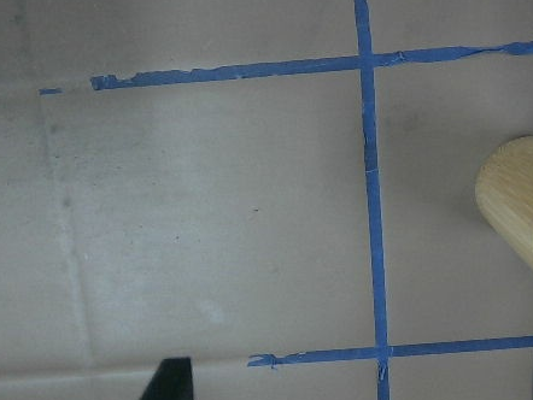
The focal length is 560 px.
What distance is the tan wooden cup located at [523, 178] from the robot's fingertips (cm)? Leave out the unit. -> 23.3
